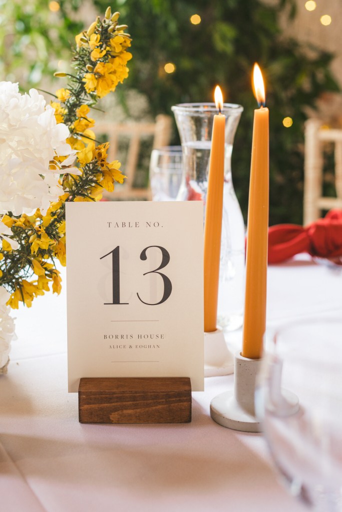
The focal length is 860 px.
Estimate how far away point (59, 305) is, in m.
1.130
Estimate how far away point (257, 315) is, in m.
0.769
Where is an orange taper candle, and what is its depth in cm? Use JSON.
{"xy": [258, 228], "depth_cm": 75.5}
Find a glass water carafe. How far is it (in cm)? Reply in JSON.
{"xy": [232, 210], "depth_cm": 101.5}
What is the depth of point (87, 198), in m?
0.810
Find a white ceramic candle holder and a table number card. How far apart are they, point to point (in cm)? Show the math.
White ceramic candle holder: pixel (239, 398), depth: about 77.7 cm
Table number card: pixel (135, 290), depth: about 79.5 cm
Offset across the image: about 13.5 cm
Depth offset = 79.5 - 77.7 = 1.8 cm
Distance = sqrt(offset across the image^2 + depth offset^2) = sqrt(13.5^2 + 1.8^2) = 13.6 cm
